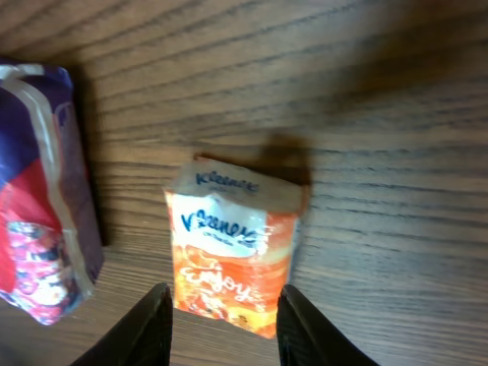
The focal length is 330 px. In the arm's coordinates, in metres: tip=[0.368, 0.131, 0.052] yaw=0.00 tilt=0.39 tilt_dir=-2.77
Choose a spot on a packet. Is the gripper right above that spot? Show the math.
Packet: at (236, 207)
Spot straight below the gripper: (252, 236)
Gap right in the picture ≈ -0.007 m
Gap up in the picture ≈ 0.009 m
Picture right, in the arm's axes = (cos(yaw), sin(yaw)) = (cos(0.00), sin(0.00)) = (1.000, 0.000)
Picture up, in the arm's axes = (-sin(yaw), cos(yaw)) = (0.000, 1.000)
Move = gap right × picture right + gap up × picture up = -0.007 × (1.000, 0.000) + 0.009 × (0.000, 1.000) = (-0.007, 0.009) m
New position = tip + move = (0.368, 0.131) + (-0.007, 0.009) = (0.361, 0.140) m
Distance to move = √((-0.007)² + 0.009²) = 0.011 m
Lined up (within 0.02 m)? 0.011 < 0.02, so yes
